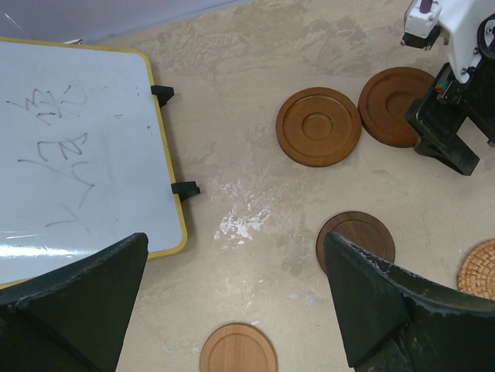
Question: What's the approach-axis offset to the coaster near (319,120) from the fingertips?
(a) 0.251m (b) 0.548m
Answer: a

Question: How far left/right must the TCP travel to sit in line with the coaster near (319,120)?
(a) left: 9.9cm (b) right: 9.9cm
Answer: b

